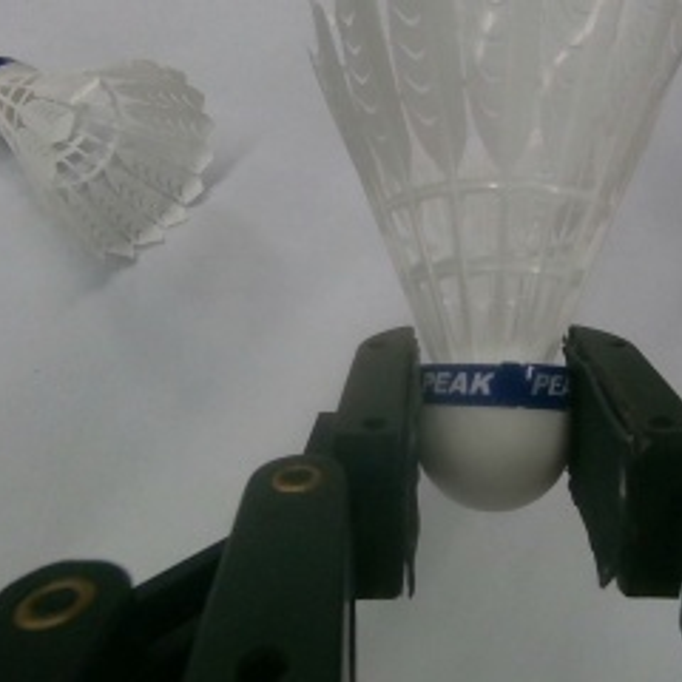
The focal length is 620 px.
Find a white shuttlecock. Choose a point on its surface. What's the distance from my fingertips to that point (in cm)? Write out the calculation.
Where the fingertips would meet: pixel (484, 382), depth ≈ 11.4 cm
White shuttlecock: pixel (103, 129), depth ≈ 17.6 cm
Forward = object depth − fingertip depth = 17.6 − 11.4 = 6.2 cm
Right of the fingertips ≈ -10.4 cm
Down from the fingertips ≈ -6.9 cm
Straight-line distance = √(forward² + right² + down²) = √(6.2² + (-10.4)² + (-6.9)²) = 13.9 cm
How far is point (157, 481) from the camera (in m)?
0.190
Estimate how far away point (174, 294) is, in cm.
21.4
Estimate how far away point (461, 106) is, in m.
0.072
